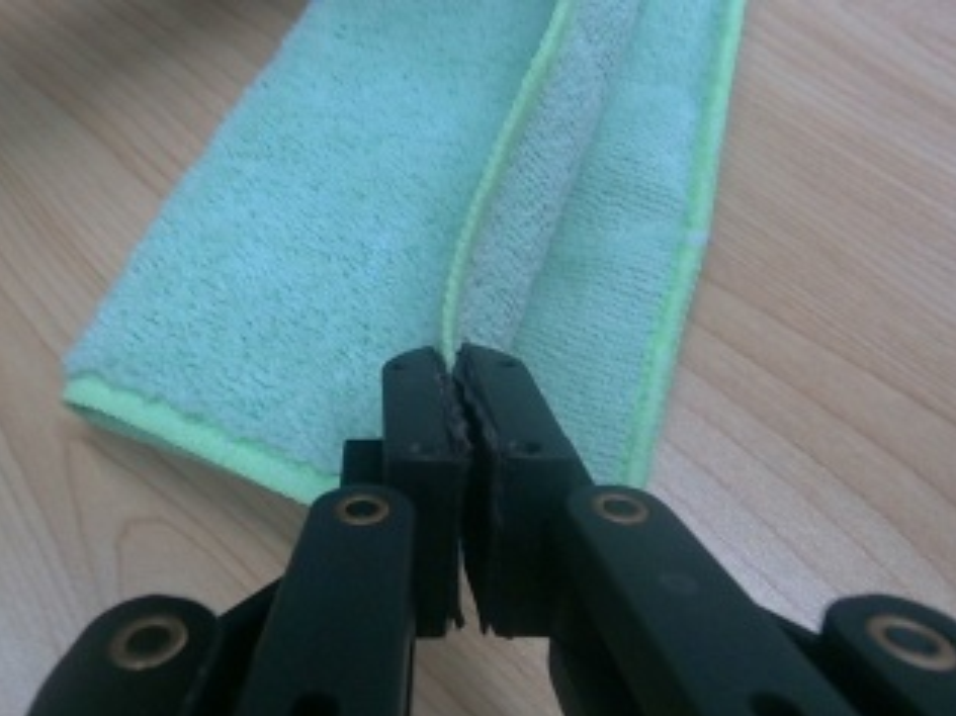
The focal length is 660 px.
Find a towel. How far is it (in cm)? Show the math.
Position in the image: (441, 192)
Endpoints: (138, 251), (702, 251)
Size in pixels = 702 - 138 = 564 px
Physical size ≈ 13.9 cm
Depth = focal length × physical size / size in pixels = 660 × 13.9 / 564 = 16.3 cm
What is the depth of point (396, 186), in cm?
17.1
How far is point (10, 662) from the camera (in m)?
0.14
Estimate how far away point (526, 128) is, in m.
0.16
